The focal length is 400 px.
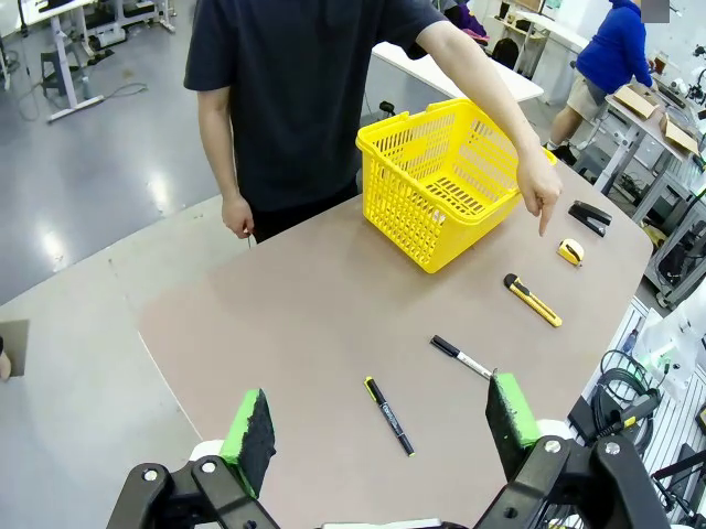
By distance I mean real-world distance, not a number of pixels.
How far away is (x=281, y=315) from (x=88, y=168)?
2.19 metres

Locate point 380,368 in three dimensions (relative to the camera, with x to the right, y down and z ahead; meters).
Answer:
(0.043, 0.153, 0.602)

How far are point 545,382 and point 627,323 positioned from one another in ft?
1.73

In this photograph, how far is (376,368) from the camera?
601 millimetres

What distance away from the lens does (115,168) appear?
81.61 inches

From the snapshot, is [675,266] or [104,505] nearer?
[104,505]

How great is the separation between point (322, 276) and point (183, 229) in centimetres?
141.4

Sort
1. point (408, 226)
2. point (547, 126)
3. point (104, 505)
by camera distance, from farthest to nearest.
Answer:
1. point (547, 126)
2. point (104, 505)
3. point (408, 226)

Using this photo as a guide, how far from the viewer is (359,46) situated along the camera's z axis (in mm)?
679

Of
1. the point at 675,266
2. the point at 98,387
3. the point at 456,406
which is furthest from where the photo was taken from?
the point at 675,266

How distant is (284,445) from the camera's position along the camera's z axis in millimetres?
507

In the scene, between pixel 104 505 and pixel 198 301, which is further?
pixel 104 505

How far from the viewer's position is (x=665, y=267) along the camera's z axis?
2.06 meters

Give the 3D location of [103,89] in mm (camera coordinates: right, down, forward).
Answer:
(-2062, -1488, 2621)

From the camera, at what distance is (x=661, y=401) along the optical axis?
0.73 meters

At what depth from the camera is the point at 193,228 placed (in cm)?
186.8

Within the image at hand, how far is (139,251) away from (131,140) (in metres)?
1.02

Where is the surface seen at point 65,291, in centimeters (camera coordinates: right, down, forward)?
(-133.4, 10.4, 152.6)

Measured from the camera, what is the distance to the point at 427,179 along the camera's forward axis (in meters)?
0.88

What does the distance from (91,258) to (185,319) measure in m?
1.47

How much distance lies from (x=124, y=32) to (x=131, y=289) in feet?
11.40

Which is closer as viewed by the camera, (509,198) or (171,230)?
(509,198)

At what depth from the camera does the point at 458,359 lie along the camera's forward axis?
0.63 metres
